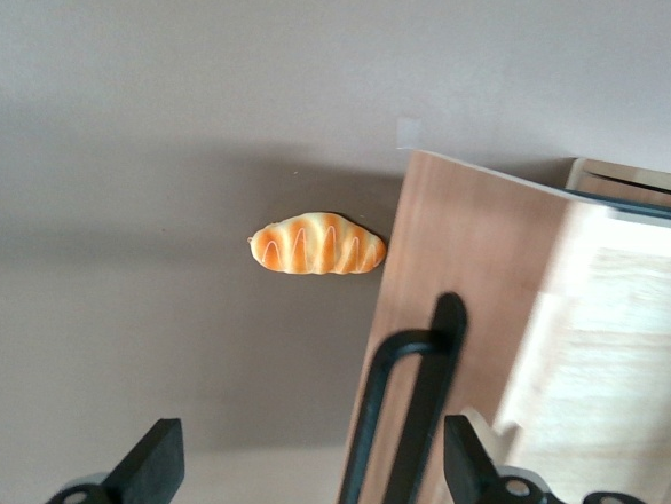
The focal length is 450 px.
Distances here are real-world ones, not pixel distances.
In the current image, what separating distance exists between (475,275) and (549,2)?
14.92 inches

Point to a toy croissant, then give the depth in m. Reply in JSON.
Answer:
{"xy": [317, 243], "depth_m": 0.420}

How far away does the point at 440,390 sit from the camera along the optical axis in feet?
0.653

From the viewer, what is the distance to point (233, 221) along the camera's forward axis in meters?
0.434

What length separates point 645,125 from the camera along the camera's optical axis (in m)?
0.497

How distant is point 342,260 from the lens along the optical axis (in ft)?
1.427

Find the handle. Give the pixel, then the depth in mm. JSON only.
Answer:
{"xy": [377, 396], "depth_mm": 209}

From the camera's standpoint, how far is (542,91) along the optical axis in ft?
1.501

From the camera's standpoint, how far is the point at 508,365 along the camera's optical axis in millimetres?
164

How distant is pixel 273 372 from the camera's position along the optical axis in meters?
0.497

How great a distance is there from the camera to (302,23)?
391 mm

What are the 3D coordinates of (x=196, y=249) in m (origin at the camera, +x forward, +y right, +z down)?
(0.435, -0.135, -0.003)

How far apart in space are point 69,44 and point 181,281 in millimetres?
220

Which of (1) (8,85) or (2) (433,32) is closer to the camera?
(1) (8,85)

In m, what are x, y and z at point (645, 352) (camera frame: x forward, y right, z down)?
(0.316, 0.226, 0.073)

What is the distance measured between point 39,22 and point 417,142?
0.334 metres

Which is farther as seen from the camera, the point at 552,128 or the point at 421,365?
the point at 552,128

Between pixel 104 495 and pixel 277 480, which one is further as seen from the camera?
pixel 277 480

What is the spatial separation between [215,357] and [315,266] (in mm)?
156
